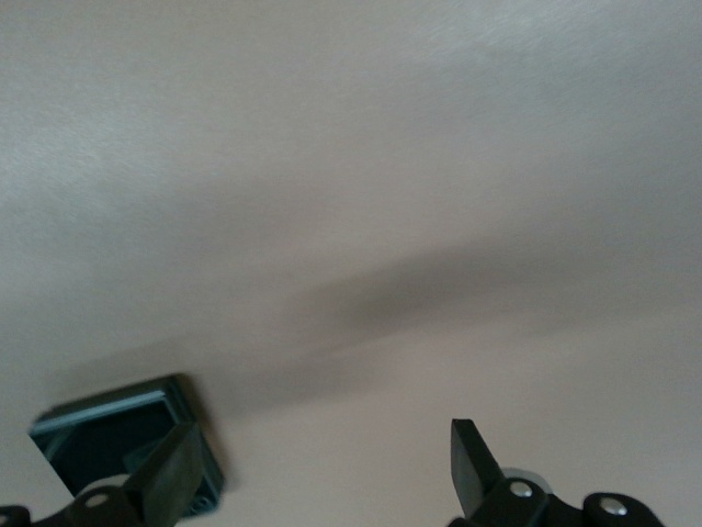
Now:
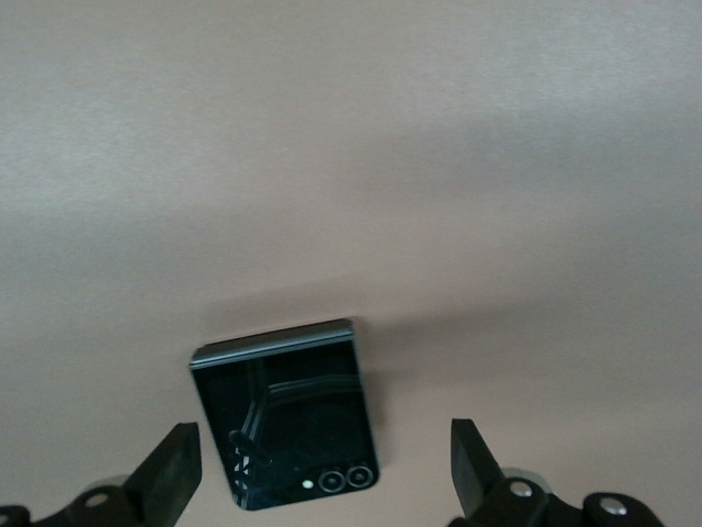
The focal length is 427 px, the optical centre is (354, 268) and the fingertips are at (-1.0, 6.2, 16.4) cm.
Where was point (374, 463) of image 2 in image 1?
[210, 492]
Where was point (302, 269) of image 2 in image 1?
[120, 340]
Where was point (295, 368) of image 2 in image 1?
[122, 427]
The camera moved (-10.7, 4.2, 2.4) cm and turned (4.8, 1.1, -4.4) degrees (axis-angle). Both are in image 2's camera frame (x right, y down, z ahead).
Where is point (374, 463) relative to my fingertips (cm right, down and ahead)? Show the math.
In image 1: (210, 492)
Lens distortion: small
Corrected for the turn = (210, 492) rotated by (-4.8, -1.1, 4.4) degrees = (174, 529)
Parallax in x = 174 - 374 = -200 px
Pixels from centre = 174 - 354 = -180 px
Depth = (focal length × move right - pixels from centre × move ahead) / parallax = (427 × (-10.7) - (-180) × 2.4) / (-200) = (-4568.9 - (-432)) / (-200) = -4136.9 / (-200) = 20.7 cm
Right of the camera = (x - centre x) × depth / focal length = (374 - 354) × 20.7 / 427 = 1.0 cm
Down from the camera = (y - centre y) × depth / focal length = (463 - 268) × 20.7 / 427 = 9.5 cm
Offset = (right, down, depth) - fingertips = (1.0, 9.5, 20.7) - (-1.0, 6.2, 16.4) = (2.0, 3.3, 4.3) cm
Would the fingertips close on that exact spot? no
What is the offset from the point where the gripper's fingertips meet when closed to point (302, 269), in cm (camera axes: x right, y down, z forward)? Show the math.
In image 1: (120, 340)
Lens distortion: small
Corrected for the turn = (120, 340) rotated by (-4.8, -1.1, 4.4) degrees = (99, 359)
Parallax in x = 99 - 302 = -203 px
Pixels from centre = 99 - 354 = -255 px
Depth = (focal length × move right - pixels from centre × move ahead) / parallax = (427 × (-10.7) - (-255) × 2.4) / (-203) = (-4568.9 - (-612)) / (-203) = -3956.9 / (-203) = 19.5 cm
Right of the camera = (x - centre x) × depth / focal length = (302 - 354) × 19.5 / 427 = -2.4 cm
Down from the camera = (y - centre y) × depth / focal length = (269 - 268) × 19.5 / 427 = 0.0 cm
Offset = (right, down, depth) - fingertips = (-2.4, 0.0, 19.5) - (-1.0, 6.2, 16.4) = (-1.4, -6.2, 3.1) cm
Would the fingertips close on that exact spot? no
